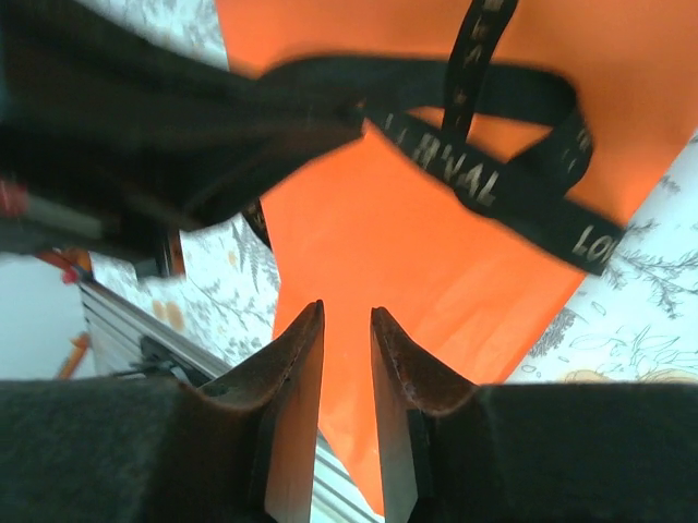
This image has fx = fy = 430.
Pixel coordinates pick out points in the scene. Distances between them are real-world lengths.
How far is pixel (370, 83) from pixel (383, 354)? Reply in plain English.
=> Between pixel (370, 83) and pixel (383, 354), the distance is 17.5 centimeters.
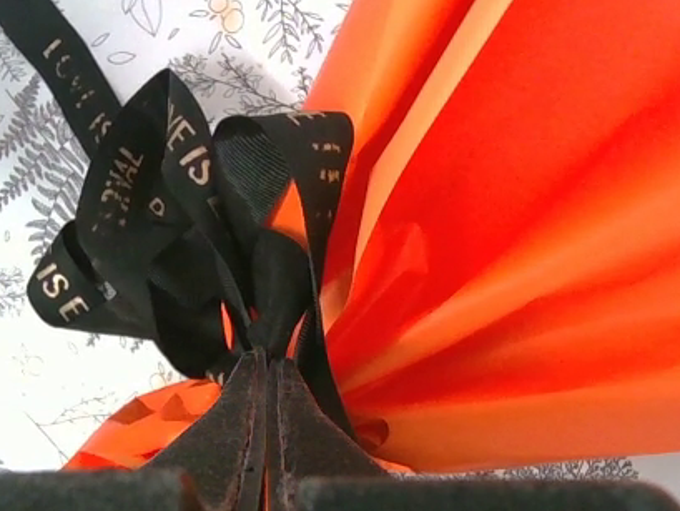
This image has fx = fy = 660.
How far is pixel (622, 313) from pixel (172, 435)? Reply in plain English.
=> Between pixel (622, 313) and pixel (172, 435), the distance is 11.7 centimeters.
